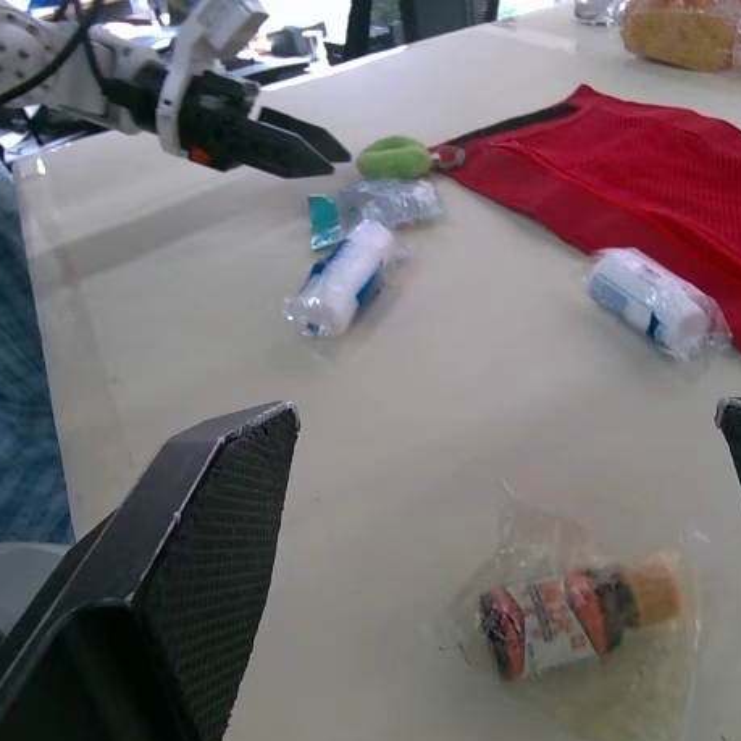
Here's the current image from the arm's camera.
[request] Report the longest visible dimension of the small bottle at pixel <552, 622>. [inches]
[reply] 2.6 inches
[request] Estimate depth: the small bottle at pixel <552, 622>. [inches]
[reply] 7.7 inches
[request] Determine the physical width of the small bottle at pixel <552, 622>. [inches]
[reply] 1.0 inches
